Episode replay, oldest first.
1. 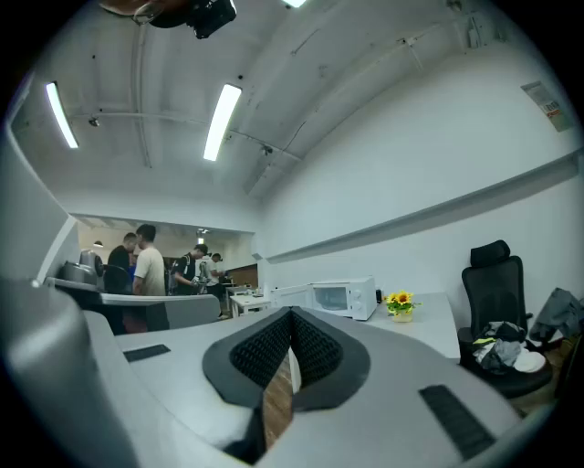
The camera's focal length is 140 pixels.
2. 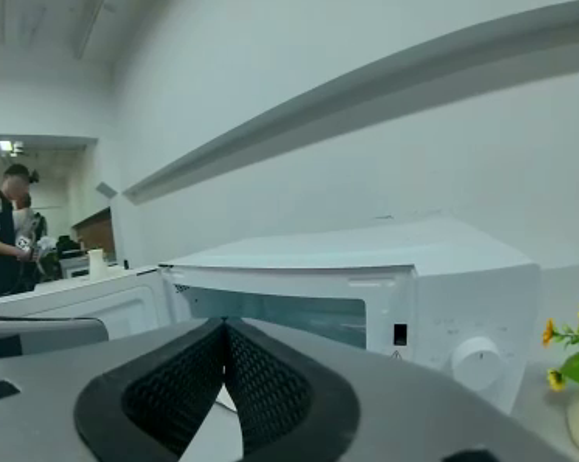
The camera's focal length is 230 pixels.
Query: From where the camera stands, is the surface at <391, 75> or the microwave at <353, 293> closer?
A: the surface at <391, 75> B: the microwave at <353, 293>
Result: B
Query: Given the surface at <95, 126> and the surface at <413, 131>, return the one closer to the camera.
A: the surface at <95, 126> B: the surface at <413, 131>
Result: B
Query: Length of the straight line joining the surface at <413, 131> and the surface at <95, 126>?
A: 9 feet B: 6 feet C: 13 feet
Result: A
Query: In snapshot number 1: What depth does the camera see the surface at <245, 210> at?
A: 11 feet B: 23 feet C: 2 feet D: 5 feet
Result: A
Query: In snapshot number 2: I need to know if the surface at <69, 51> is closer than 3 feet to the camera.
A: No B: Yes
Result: A
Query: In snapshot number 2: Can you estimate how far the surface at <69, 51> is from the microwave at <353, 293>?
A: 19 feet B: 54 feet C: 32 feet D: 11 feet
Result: D
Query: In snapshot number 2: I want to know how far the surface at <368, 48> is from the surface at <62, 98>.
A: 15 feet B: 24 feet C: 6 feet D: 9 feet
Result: D
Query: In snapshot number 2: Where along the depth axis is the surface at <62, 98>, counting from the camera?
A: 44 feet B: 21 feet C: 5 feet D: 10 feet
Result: C
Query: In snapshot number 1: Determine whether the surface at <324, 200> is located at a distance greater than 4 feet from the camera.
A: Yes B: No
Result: A
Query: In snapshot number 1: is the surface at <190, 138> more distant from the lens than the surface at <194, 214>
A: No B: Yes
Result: A
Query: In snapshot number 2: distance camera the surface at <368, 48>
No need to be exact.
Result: 2 feet
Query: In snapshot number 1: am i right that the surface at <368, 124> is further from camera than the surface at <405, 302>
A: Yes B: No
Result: A
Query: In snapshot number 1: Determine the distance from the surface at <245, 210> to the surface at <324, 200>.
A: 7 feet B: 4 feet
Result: A
